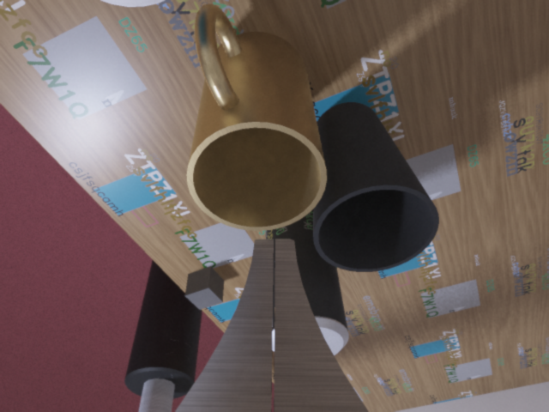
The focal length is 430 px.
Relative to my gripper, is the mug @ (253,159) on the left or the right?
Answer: left
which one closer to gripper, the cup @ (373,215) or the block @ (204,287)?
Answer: the cup
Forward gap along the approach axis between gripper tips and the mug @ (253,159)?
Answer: approx. 12.4 cm
